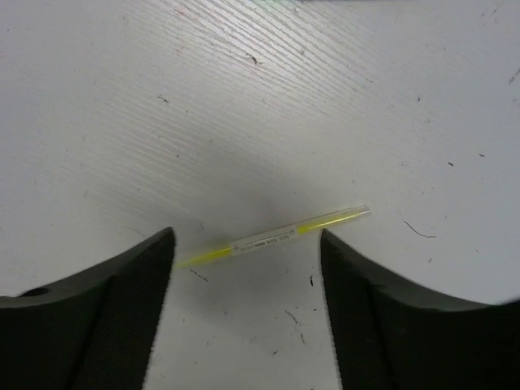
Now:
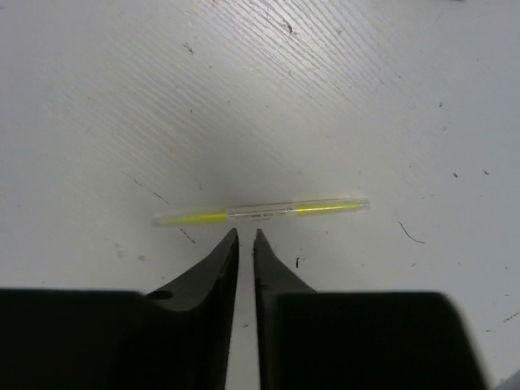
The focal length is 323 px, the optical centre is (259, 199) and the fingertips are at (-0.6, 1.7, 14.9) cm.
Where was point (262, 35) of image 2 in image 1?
[229, 72]
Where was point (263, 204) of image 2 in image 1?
[265, 231]
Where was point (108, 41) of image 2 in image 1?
[89, 108]
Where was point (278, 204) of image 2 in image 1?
[280, 228]
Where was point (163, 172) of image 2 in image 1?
[164, 218]
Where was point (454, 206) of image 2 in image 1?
[457, 195]
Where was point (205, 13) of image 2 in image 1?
[172, 63]
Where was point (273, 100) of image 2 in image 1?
[252, 129]
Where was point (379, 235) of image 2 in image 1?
[387, 238]
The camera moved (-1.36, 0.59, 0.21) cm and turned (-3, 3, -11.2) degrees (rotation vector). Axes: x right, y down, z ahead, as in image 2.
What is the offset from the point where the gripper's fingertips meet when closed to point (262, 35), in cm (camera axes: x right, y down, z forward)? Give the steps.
In image 1: (229, 72)
Lens distortion: small
Without the rotation = (229, 72) rotated by (3, -3, 11.2) degrees = (239, 46)
Disparity in x = 239 - 262 = -23 px
Pixels from centre = 239 - 259 = -20 px
Depth = (focal length × move right - pixels from centre × move ahead) / disparity = (323 × (-1.36) - (-20) × 0.21) / (-23) = (-439.28 - (-4.2)) / (-23) = -435.08 / (-23) = 18.9 cm
Right of the camera = (x - centre x) × depth / focal length = (262 - 259) × 18.9 / 323 = 0.2 cm
Down from the camera = (y - centre y) × depth / focal length = (35 - 199) × 18.9 / 323 = -9.6 cm
From the fingertips = (right, down, depth) - fingertips = (0.2, -9.6, 18.9) - (-0.6, 1.7, 14.9) = (0.8, -11.3, 4.0) cm
If I closed now, would that point be between the fingertips? no
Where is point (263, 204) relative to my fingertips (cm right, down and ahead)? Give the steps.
In image 1: (265, 231)
Lens distortion: small
Without the rotation = (265, 231) rotated by (3, -3, 11.2) degrees = (244, 213)
Disparity in x = 244 - 263 = -19 px
Pixels from centre = 244 - 259 = -15 px
Depth = (focal length × move right - pixels from centre × move ahead) / disparity = (323 × (-1.36) - (-15) × 0.21) / (-19) = (-439.28 - (-3.15)) / (-19) = -436.13 / (-19) = 23.0 cm
Right of the camera = (x - centre x) × depth / focal length = (263 - 259) × 23.0 / 323 = 0.3 cm
Down from the camera = (y - centre y) × depth / focal length = (204 - 199) × 23.0 / 323 = 0.4 cm
From the fingertips = (right, down, depth) - fingertips = (0.3, 0.4, 23.0) - (-0.6, 1.7, 14.9) = (0.9, -1.3, 8.1) cm
If I closed now, would that point be between the fingertips? no
